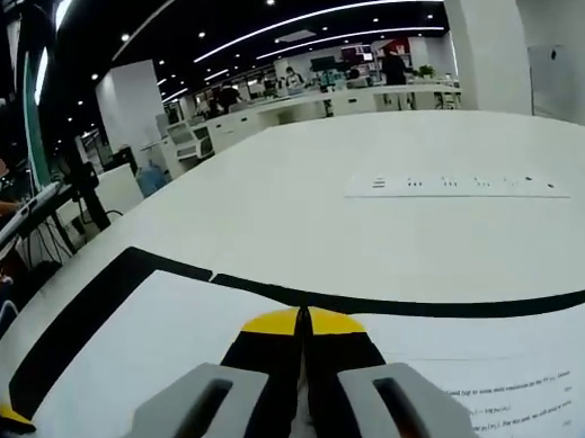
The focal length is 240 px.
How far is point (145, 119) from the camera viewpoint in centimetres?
354.0

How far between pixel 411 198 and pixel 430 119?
17.57 inches

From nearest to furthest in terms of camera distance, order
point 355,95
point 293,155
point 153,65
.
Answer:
point 293,155
point 355,95
point 153,65

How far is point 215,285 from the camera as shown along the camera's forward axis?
0.565ft

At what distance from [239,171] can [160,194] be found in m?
0.192

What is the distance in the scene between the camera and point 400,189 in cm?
23.8

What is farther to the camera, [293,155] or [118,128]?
[118,128]

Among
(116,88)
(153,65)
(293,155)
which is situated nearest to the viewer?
(293,155)

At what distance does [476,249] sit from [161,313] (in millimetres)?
241

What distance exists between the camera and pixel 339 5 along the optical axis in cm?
313.0

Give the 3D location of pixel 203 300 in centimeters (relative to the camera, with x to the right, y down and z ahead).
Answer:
(-6.5, 6.0, 16.0)

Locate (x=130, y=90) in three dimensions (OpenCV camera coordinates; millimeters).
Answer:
(-3016, -2302, 3144)

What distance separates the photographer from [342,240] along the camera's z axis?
0.191 metres

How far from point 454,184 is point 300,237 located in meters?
0.180

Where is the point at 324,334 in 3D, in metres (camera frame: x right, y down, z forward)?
(0.012, 0.045, 0.083)

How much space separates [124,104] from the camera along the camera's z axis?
3.117 m

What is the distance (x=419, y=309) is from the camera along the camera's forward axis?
11.5cm

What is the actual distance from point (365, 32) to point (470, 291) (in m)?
6.655

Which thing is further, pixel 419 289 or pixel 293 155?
pixel 293 155

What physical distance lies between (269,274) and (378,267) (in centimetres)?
7.9

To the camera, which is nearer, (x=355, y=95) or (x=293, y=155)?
(x=293, y=155)

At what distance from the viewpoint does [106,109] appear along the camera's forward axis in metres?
3.005

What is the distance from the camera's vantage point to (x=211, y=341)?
0.124 m
